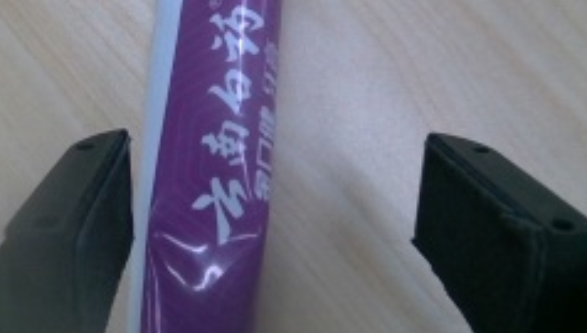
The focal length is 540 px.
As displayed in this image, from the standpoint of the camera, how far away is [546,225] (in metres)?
0.072

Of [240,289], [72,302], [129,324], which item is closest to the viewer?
[72,302]

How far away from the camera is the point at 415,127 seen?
148 millimetres

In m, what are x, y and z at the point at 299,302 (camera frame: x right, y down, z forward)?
(0.001, 0.036, 0.145)

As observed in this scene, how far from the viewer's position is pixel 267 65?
0.128 m

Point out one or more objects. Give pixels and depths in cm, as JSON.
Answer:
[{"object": "tube", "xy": [210, 149], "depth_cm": 12.1}]

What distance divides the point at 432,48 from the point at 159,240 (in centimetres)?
8.9

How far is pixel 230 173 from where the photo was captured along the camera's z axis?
121 mm

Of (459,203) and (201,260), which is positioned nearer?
(459,203)

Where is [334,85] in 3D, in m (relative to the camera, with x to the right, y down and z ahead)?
(0.011, -0.022, 0.148)

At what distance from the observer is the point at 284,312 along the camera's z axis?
14.5 centimetres

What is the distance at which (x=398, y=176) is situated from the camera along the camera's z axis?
14.7 centimetres

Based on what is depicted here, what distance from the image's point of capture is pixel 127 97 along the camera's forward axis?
147 mm

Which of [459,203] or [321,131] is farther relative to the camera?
[321,131]

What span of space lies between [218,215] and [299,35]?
5.9 centimetres

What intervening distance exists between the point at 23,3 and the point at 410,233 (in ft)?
0.421

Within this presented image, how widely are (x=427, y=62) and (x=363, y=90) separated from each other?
0.061 feet

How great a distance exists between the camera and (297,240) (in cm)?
14.6
